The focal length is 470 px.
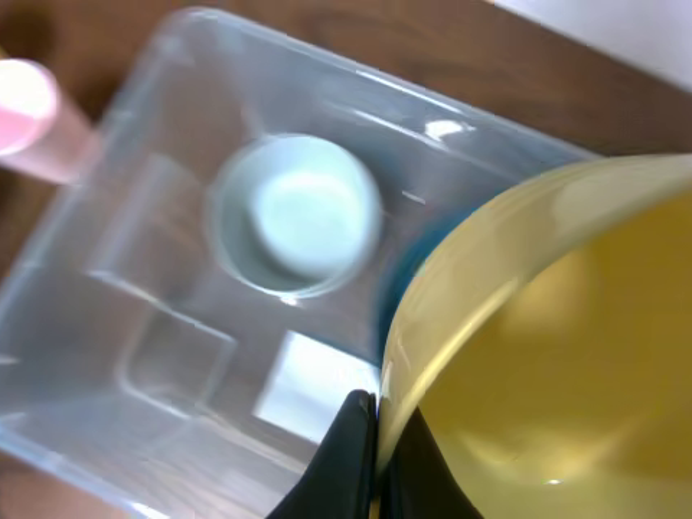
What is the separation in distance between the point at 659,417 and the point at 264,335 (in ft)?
0.983

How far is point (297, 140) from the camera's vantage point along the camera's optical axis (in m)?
0.357

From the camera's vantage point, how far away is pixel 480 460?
5.17 inches

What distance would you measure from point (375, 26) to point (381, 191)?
16.8 centimetres

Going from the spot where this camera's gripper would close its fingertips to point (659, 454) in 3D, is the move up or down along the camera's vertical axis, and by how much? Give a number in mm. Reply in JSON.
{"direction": "down", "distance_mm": 23}

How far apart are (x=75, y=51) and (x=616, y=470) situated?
539 mm

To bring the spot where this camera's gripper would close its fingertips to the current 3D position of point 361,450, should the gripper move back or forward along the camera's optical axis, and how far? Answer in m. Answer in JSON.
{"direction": "back", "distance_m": 0.024}

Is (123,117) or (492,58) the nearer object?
(123,117)

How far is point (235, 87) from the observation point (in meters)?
0.350

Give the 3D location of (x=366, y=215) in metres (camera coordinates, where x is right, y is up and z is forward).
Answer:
(0.016, 0.033, 0.350)

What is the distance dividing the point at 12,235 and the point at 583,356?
0.464 meters

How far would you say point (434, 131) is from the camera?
297 mm

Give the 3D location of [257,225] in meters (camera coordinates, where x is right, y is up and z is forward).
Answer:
(-0.071, 0.027, 0.383)

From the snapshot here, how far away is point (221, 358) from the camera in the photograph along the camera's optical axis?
0.384m

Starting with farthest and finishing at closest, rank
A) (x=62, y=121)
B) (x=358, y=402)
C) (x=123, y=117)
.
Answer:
(x=62, y=121), (x=123, y=117), (x=358, y=402)

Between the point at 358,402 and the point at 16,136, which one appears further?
the point at 16,136

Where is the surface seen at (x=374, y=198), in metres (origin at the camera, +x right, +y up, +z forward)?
(0.021, 0.045, 0.341)

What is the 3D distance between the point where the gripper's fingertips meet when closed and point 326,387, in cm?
28.5

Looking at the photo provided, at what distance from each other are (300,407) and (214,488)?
8.8cm

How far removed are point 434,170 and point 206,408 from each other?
25.6 centimetres

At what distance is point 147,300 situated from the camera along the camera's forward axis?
400 mm

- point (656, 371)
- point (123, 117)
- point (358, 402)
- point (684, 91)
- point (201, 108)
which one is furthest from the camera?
point (684, 91)

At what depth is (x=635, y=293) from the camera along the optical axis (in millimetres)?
125

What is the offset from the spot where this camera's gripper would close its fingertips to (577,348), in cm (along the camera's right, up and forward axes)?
(6.2, 0.9, 3.7)

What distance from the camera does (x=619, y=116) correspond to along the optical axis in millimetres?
407

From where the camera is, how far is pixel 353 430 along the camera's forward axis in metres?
0.077

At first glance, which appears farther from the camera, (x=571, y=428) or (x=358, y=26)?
(x=358, y=26)
